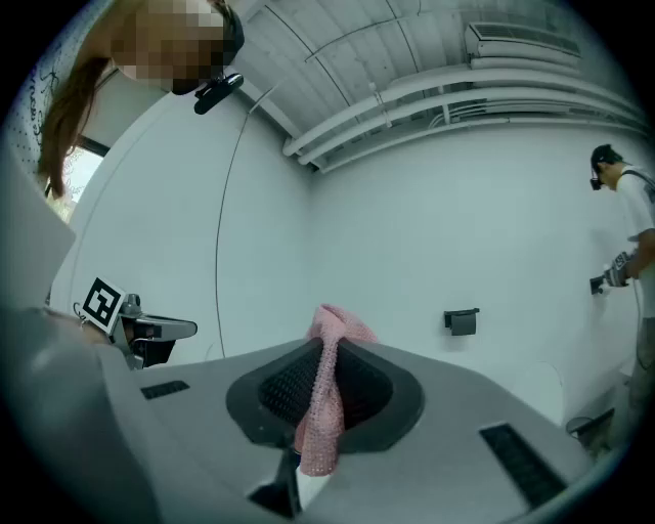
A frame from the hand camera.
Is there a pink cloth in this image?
Yes

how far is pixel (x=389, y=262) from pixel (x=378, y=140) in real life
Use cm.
133.8 cm

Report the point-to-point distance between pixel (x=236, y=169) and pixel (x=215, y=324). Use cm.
103.5 cm

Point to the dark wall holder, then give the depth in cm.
(x=463, y=320), 61.7 cm

